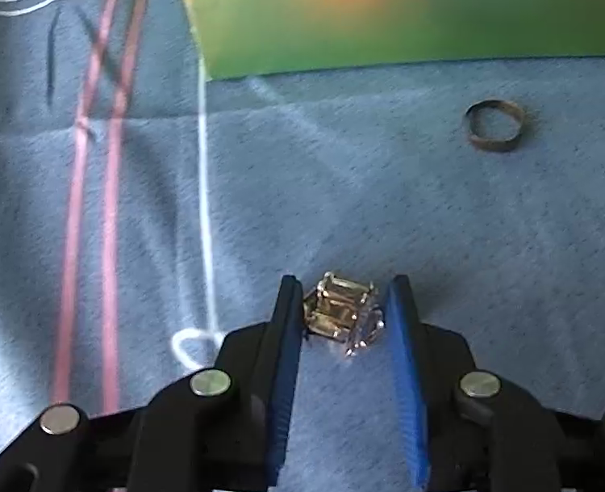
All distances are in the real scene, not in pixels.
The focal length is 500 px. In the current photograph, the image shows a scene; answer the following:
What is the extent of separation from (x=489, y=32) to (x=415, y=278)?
8.9 centimetres

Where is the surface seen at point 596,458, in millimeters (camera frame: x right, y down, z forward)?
(46, 37, 65)

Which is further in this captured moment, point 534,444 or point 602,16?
point 602,16

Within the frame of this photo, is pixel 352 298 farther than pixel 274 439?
Yes

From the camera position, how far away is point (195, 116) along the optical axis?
163mm

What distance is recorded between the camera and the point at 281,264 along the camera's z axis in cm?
13.8

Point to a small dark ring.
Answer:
[495, 128]

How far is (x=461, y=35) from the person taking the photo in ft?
0.495

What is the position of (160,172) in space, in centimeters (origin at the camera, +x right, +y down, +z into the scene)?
(-4.6, -2.3, 15.4)

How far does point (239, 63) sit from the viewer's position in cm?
15.9

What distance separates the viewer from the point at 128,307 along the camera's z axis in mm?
135

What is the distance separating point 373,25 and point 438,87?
0.032 m

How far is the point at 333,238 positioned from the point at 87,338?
7.7 centimetres

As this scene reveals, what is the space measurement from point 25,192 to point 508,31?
17.8 centimetres

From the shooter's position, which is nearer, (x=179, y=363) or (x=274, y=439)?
(x=274, y=439)

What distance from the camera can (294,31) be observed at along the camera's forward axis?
0.482 ft

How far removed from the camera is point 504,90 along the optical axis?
0.519 feet

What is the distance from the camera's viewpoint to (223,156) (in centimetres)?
15.4
